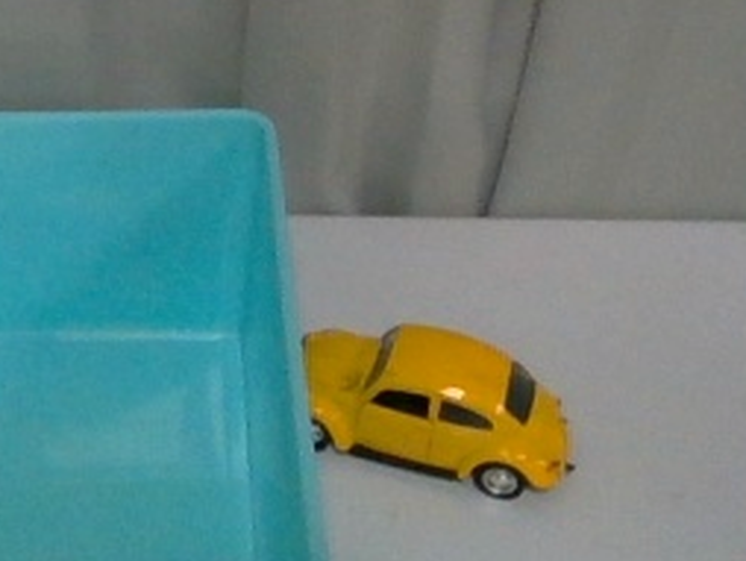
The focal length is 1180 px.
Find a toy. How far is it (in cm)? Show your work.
Location: (427, 397)
Edges: (420, 467), (458, 332)
Span in the image = √((458 − 420)² + (467 − 332)²) = 140 px
Physical span ≈ 5.0 cm
Depth = focal length × physical span / span in the image = 1180 × 5.0 / 140 = 42.1 cm
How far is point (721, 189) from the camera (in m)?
0.548
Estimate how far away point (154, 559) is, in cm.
38.7
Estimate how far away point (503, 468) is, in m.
0.412
